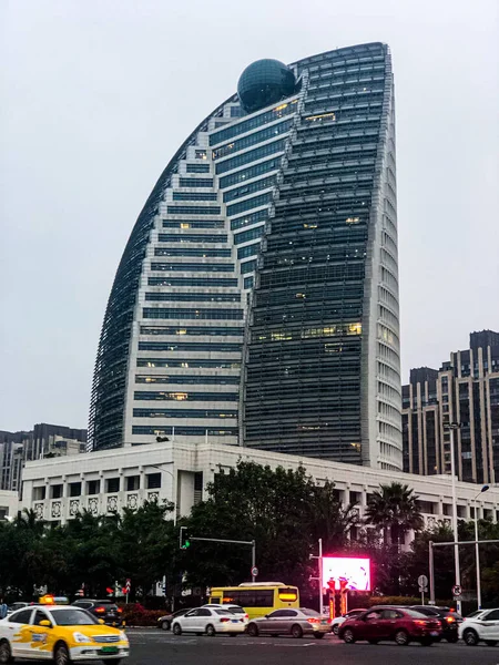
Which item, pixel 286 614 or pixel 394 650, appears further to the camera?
pixel 286 614

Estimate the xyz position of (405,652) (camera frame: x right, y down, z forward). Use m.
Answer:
(5.66, 11.62, 34.44)

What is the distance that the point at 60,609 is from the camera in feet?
91.7

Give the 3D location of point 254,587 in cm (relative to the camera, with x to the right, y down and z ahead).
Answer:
(34, 1725, 6400)

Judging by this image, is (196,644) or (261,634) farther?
(261,634)

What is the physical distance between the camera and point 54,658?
2658cm

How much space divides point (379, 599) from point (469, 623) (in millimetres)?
31827

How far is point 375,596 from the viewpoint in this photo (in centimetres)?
7731

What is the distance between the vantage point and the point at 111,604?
55.7 meters

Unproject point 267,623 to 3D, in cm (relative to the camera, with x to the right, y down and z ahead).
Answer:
(98, 1563, 5094)

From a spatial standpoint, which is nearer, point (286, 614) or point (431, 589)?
point (286, 614)

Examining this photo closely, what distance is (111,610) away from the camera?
5497cm

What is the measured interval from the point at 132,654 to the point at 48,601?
3922 millimetres

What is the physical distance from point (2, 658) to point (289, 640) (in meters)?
20.8

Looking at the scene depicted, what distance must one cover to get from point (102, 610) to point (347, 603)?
2616 cm

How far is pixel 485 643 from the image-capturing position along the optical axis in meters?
44.8

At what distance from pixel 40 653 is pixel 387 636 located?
19104 millimetres

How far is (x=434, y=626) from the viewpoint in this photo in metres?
40.1

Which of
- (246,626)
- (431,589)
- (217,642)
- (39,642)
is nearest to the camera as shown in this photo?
(39,642)

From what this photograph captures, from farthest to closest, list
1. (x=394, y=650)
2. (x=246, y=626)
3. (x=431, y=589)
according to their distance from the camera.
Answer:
(x=431, y=589)
(x=246, y=626)
(x=394, y=650)

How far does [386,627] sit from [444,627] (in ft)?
10.8

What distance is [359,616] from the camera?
42.5m

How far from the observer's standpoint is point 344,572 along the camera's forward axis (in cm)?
6981
